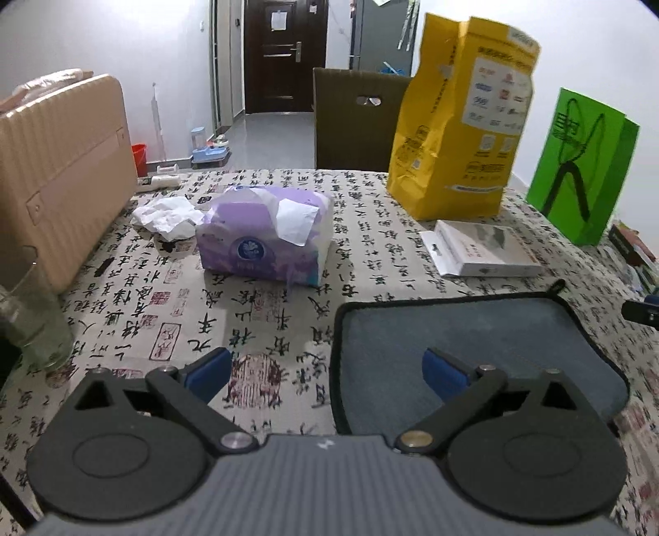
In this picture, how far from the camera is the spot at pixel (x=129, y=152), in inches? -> ~16.0 inches
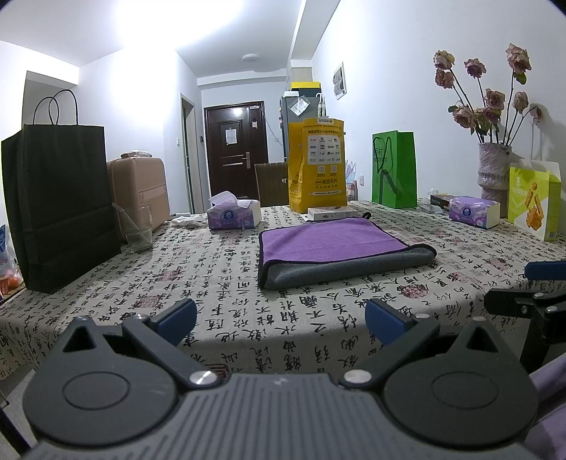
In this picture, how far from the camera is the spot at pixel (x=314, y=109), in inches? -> ~124.0 inches
